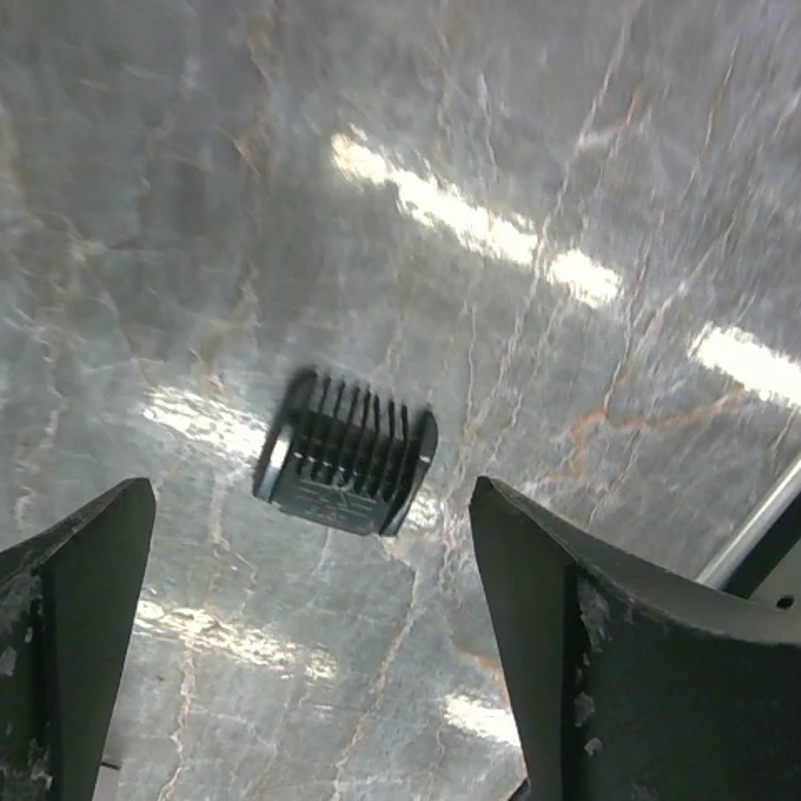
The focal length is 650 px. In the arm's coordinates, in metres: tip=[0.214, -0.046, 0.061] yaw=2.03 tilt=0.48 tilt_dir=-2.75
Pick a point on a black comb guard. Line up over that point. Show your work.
Black comb guard: at (344, 463)
Going straight down, the gripper lands at: (307, 411)
Gap right in the picture ≈ 0.011 m
Gap up in the picture ≈ -0.016 m
Picture right, in the arm's axes = (cos(yaw), sin(yaw)) = (cos(2.03), sin(2.03)) = (-0.443, 0.896)
Picture up, in the arm's axes = (-sin(yaw), cos(yaw)) = (-0.896, -0.443)
Move = gap right × picture right + gap up × picture up = 0.011 × (-0.443, 0.896) + (-0.016) × (-0.896, -0.443) = (0.009, 0.017) m
Target = tip + move = (0.214, -0.046) + (0.009, 0.017) = (0.223, -0.029) m
Distance to move = √(0.009² + 0.017²) = 0.019 m
Already lined up (within 0.02 m)? 0.019 < 0.02, so yes
